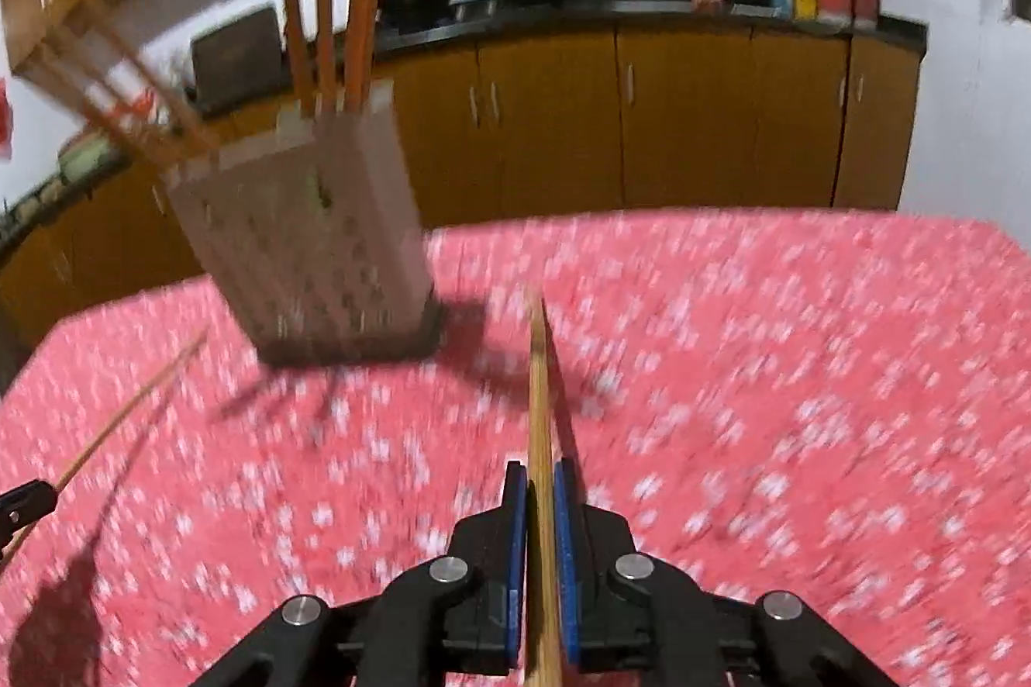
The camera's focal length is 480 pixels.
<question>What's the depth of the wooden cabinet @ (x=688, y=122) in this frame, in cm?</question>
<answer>about 122 cm</answer>
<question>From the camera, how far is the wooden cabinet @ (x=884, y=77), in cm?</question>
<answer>about 108 cm</answer>
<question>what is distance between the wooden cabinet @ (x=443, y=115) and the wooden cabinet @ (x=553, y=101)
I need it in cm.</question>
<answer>about 30 cm</answer>
